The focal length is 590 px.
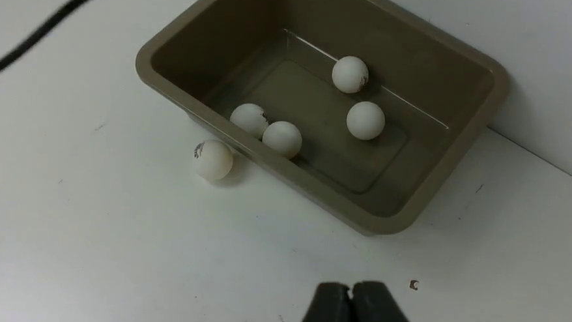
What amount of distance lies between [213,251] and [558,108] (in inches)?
14.23

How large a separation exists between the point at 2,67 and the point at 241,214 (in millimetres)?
331

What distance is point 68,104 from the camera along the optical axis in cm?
65.7

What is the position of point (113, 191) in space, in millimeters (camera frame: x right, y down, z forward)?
(-170, 31, 601)

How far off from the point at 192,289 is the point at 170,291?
0.065ft

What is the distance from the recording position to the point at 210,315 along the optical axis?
0.535 m

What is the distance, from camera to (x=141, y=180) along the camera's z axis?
23.93 inches

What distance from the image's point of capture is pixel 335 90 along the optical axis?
673 mm

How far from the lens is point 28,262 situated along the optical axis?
565 millimetres

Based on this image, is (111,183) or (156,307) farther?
(111,183)

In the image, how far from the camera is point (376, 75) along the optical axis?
0.671 m

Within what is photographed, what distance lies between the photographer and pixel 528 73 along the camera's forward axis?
55.8 centimetres

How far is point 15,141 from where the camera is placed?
63.3 centimetres

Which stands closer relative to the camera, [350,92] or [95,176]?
[95,176]

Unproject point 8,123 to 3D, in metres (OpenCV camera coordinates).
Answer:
(-0.288, -0.039, 0.645)

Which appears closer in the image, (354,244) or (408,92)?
(354,244)

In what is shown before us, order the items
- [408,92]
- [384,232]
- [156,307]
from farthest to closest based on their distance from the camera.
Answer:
[408,92], [156,307], [384,232]

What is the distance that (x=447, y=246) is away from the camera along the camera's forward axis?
0.566m

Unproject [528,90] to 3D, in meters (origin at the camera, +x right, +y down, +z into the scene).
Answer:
(0.240, -0.070, 0.573)

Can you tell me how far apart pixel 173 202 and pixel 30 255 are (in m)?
0.136

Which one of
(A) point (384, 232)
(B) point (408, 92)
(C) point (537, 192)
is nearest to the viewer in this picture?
(A) point (384, 232)

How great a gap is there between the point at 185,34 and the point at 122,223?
19.7 centimetres

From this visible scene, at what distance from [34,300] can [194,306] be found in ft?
0.465
